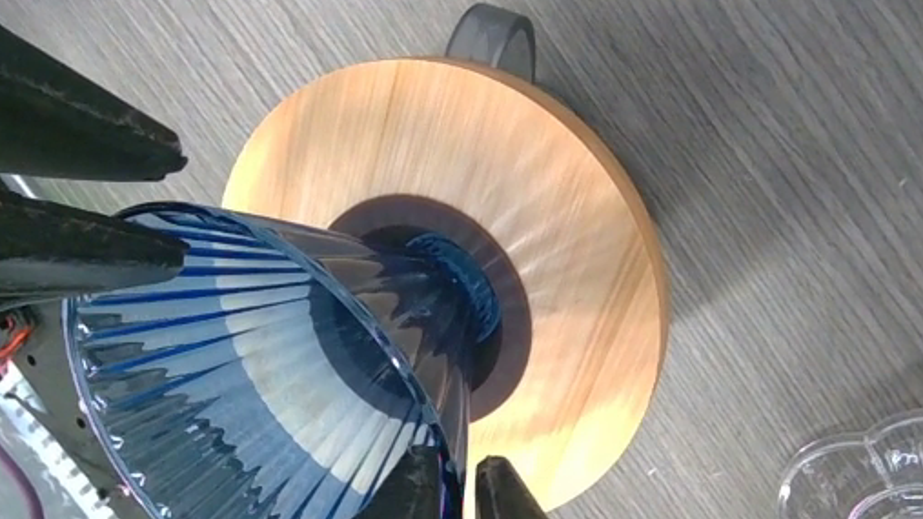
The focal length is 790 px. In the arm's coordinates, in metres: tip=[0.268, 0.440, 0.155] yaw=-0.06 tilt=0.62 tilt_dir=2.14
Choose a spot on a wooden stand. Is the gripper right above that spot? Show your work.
Wooden stand: at (432, 130)
Spot straight below the gripper: (531, 379)
Error right in the picture: about -0.023 m
Error up in the picture: about 0.057 m
Picture right, in the arm's axes = (cos(yaw), sin(yaw)) = (cos(-0.06), sin(-0.06)) = (0.998, -0.060)
Picture up, in the arm's axes = (-sin(yaw), cos(yaw)) = (0.060, 0.998)
Move = error right * picture right + error up * picture up = -0.023 * (0.998, -0.060) + 0.057 * (0.060, 0.998) = (-0.020, 0.058) m
Target = tip + move = (0.268, 0.440) + (-0.020, 0.058) = (0.248, 0.498) m
Length of the move = sqrt((-0.020)^2 + 0.058^2) = 0.061 m
Lined up (within 0.02 m)? 0.061 >= 0.02, so no
